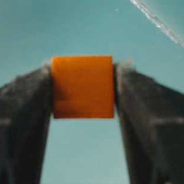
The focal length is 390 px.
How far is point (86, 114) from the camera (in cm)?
13.8
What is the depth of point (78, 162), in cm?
30.2
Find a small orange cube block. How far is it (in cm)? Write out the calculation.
Pixel: (82, 86)
Edge pixels: (82, 56), (84, 118)
Apparent size = √((84 - 82)² + (118 - 56)²) = 62 px
Physical size ≈ 2.2 cm
Depth = focal length · physical size / apparent size = 390 · 2.2 / 62 = 13.8 cm
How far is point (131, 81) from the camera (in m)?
0.125
